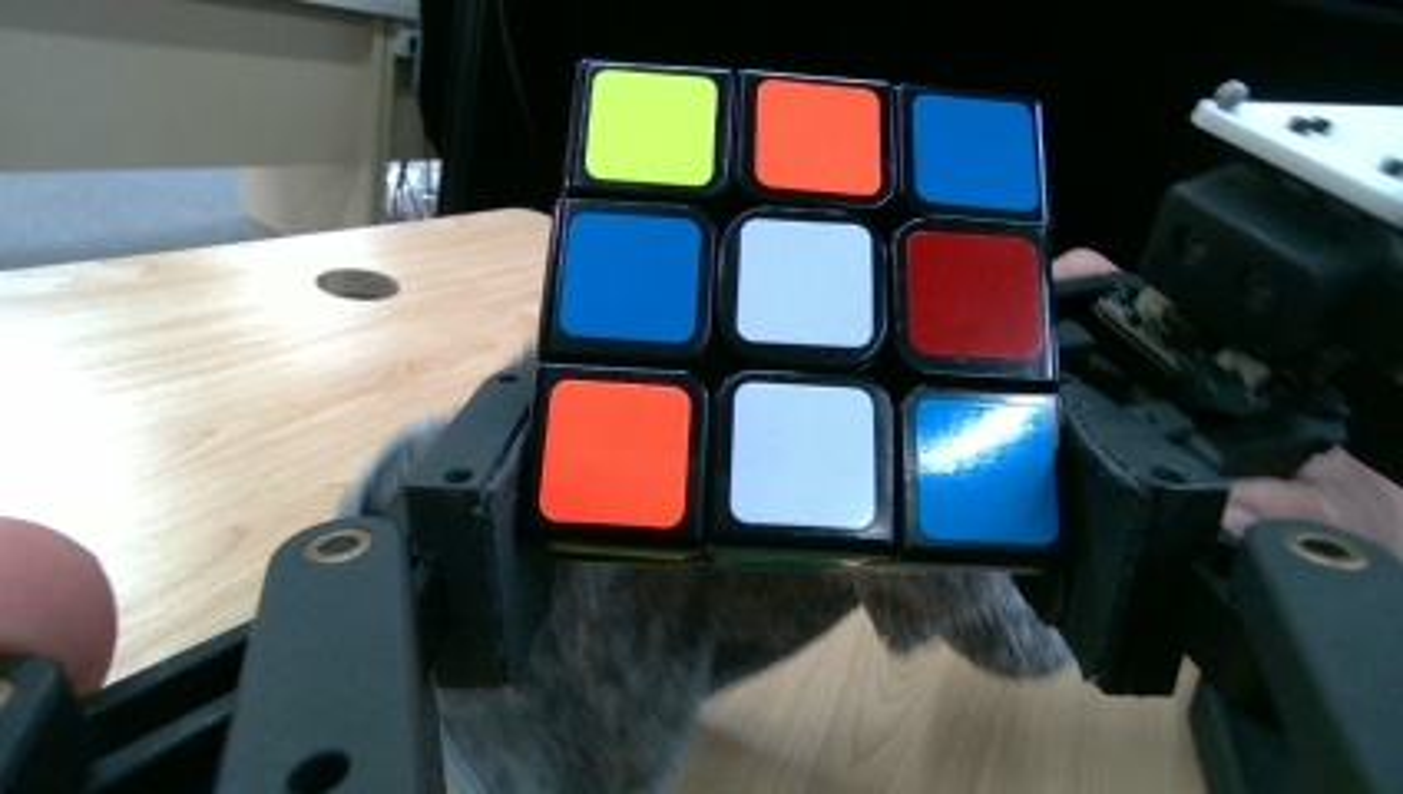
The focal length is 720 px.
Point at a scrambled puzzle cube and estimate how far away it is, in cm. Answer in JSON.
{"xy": [795, 411], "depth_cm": 8.4}
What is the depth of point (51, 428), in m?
0.28
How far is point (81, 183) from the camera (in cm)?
152.5
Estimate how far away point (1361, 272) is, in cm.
14.8
